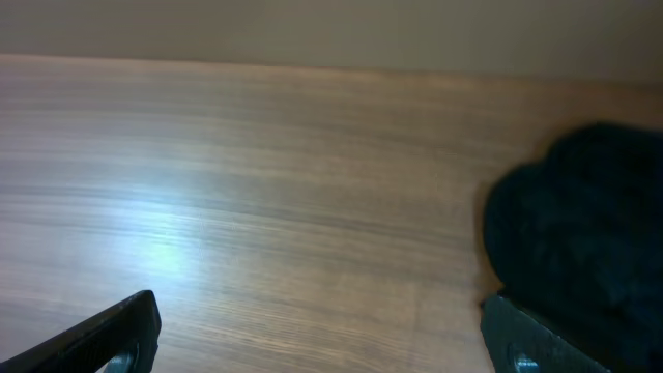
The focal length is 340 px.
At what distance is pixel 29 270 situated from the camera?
0.441m

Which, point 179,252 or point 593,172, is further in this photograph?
point 179,252

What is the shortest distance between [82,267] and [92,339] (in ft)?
1.524

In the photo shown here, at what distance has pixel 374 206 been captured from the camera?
42.0 centimetres

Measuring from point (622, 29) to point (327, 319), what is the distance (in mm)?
453

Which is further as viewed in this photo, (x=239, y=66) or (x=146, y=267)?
(x=239, y=66)

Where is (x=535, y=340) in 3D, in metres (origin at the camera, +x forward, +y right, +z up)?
(0.073, 0.045, -0.034)

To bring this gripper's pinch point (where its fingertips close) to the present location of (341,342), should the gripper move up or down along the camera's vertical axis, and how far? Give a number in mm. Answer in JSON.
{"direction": "down", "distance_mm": 141}

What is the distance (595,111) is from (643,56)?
7.2cm

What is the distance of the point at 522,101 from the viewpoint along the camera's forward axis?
0.444 m

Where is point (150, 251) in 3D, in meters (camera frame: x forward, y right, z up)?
(0.433, -0.230, -0.085)

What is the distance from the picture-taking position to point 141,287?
0.419 meters

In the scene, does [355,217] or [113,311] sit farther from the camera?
[355,217]

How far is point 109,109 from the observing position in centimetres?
51.1

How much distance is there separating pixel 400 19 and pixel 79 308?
1.732 feet

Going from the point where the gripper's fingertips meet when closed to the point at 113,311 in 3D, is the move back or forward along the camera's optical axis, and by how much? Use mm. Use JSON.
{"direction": "back", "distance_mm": 18}

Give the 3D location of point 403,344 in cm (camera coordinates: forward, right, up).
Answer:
(36.8, 8.3, -17.5)

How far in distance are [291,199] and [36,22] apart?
45.5 cm

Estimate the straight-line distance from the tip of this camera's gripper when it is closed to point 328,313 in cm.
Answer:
31.2

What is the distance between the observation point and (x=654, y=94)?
1.403ft

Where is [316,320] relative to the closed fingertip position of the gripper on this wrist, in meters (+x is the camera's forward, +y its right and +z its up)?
(0.290, -0.013, -0.120)

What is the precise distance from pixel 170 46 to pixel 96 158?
0.196m

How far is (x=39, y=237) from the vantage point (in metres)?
0.455

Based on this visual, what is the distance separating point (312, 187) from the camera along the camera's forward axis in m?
0.437

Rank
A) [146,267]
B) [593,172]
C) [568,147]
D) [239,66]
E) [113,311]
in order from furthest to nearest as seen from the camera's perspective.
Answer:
[239,66]
[146,267]
[568,147]
[593,172]
[113,311]

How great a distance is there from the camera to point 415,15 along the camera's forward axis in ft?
1.243

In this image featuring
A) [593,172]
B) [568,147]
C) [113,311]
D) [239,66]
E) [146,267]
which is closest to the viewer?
[113,311]
